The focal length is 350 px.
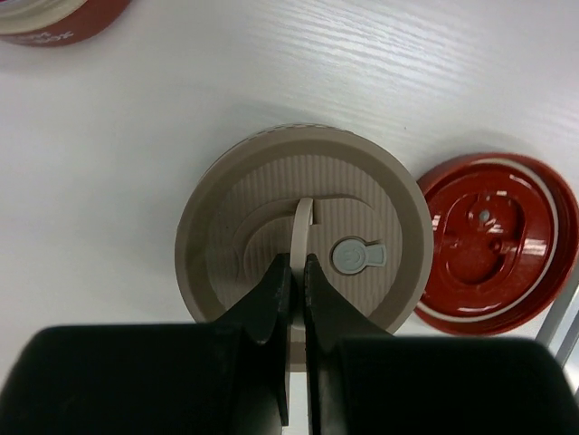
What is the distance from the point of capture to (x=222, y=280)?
0.158m

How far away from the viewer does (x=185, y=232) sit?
0.482 ft

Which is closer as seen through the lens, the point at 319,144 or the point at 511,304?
the point at 319,144

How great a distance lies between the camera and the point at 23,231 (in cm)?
20.2

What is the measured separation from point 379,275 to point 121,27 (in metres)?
0.180

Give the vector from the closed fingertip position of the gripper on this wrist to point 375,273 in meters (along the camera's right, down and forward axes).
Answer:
(0.036, 0.006, 0.011)

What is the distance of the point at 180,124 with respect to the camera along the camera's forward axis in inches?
7.68

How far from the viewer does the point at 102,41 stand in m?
0.182

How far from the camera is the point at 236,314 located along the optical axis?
85 mm

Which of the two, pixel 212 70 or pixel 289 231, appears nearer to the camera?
pixel 289 231

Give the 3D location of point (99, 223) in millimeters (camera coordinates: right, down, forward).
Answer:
(-113, 3, 205)

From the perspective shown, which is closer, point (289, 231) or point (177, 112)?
point (289, 231)

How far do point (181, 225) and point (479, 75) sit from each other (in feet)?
0.605

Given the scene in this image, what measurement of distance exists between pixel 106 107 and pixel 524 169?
24.2 centimetres

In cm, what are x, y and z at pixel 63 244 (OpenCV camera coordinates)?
(-13.5, 1.5, 20.6)

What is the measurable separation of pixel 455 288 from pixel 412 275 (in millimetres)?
83

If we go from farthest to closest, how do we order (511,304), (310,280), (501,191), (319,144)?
1. (511,304)
2. (501,191)
3. (319,144)
4. (310,280)

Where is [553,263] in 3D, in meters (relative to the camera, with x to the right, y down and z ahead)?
(0.168, 0.029, 0.227)

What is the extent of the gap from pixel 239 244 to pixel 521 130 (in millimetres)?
183

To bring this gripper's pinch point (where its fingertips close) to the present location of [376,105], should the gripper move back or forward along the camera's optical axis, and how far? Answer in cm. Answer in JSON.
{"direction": "forward", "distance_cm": 5.2}

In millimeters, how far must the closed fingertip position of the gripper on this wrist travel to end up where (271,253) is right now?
12

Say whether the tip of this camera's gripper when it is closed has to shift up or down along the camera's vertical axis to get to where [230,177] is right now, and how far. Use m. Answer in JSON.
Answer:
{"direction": "up", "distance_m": 0.036}

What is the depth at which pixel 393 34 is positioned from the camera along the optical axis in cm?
19.3

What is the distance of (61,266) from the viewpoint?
209mm

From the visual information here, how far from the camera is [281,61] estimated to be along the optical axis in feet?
0.628

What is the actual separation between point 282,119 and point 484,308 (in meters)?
0.179

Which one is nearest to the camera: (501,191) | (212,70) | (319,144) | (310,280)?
(310,280)
